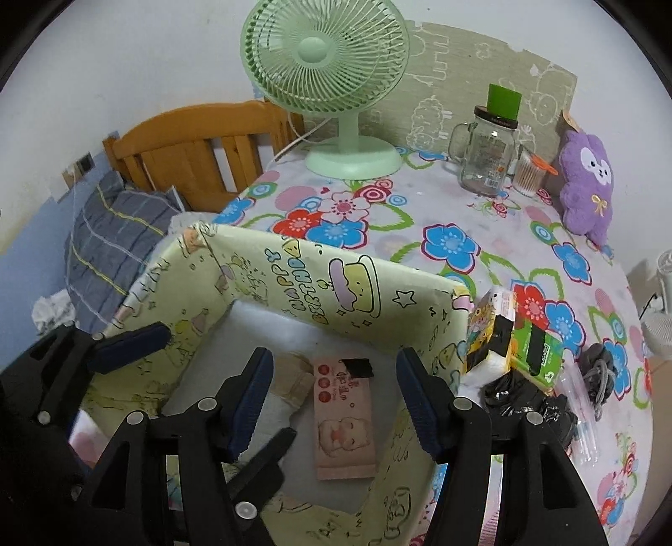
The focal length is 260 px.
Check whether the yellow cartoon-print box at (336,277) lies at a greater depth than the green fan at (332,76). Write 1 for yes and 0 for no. 0
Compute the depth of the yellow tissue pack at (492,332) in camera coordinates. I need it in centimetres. It's 15.9 centimetres away.
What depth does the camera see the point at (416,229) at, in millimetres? The depth is 304 millimetres.
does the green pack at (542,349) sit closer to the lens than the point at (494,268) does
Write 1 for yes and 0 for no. 1
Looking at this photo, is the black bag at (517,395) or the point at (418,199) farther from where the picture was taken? That's the point at (418,199).
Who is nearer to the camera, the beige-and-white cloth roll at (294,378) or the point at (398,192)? The beige-and-white cloth roll at (294,378), it seems.
